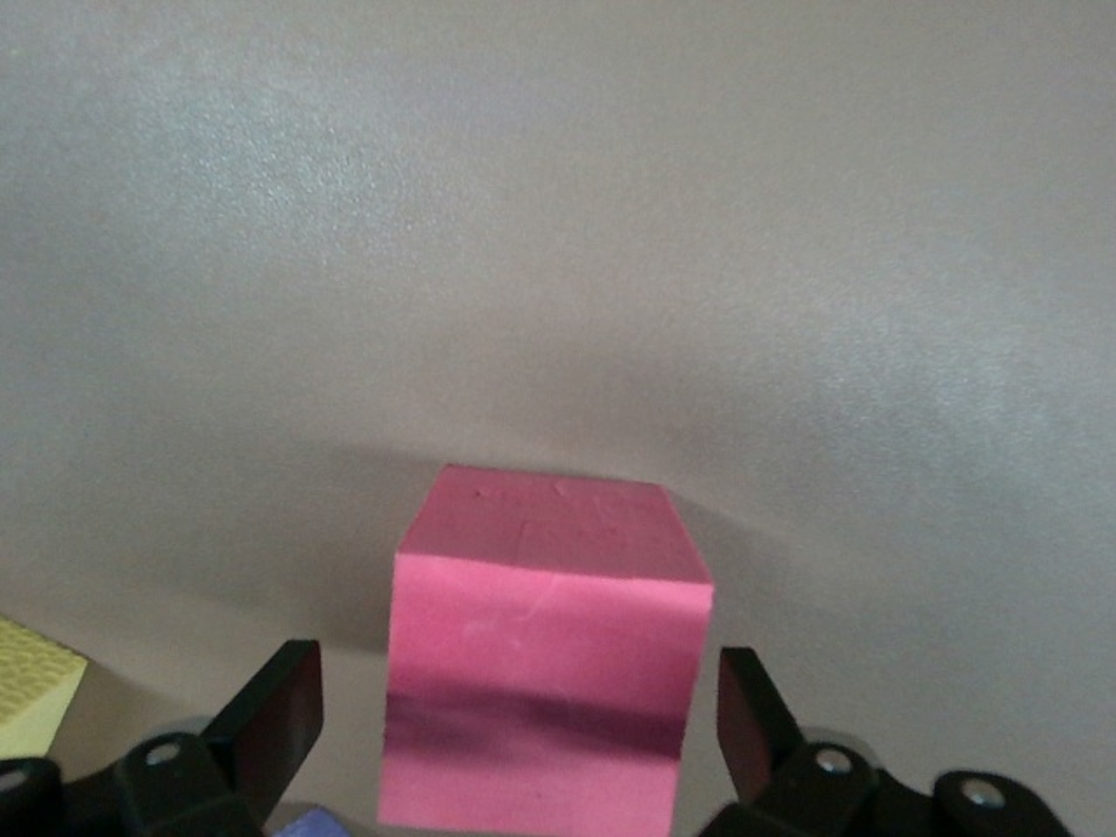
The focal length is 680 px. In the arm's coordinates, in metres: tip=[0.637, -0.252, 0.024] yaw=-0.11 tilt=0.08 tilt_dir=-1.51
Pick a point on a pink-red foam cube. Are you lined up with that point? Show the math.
Pink-red foam cube: pixel (544, 673)
Where the gripper would land: (521, 681)
Error right in the picture ≈ 0.007 m
Error up in the picture ≈ 0.020 m
Picture right, in the arm's axes = (cos(yaw), sin(yaw)) = (cos(-0.11), sin(-0.11)) = (0.994, -0.110)
Picture up, in the arm's axes = (-sin(yaw), cos(yaw)) = (0.110, 0.994)
Move = error right × picture right + error up × picture up = 0.007 × (0.994, -0.110) + 0.020 × (0.110, 0.994) = (0.009, 0.019) m
Goal = tip + move = (0.637, -0.252) + (0.009, 0.019) = (0.646, -0.233) m
Length of the move = √(0.009² + 0.019²) = 0.021 m
Lined up (within 0.02 m)? 0.021 ≥ 0.02, so no
